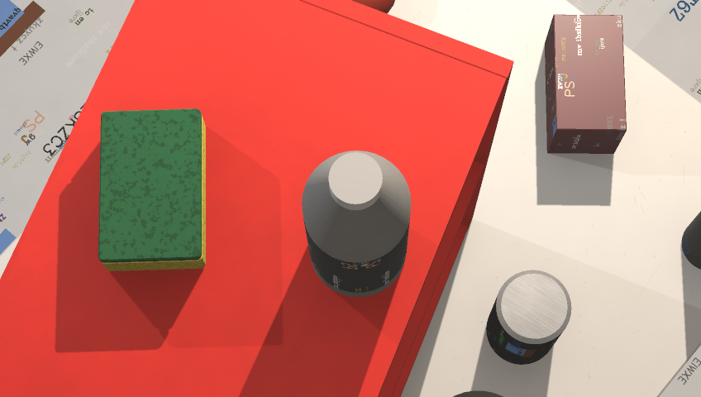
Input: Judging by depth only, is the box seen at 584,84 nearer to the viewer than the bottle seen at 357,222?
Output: no
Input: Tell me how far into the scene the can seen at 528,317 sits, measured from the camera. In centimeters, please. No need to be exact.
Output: 127 centimeters
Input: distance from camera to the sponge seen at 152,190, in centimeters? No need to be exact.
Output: 95 centimeters
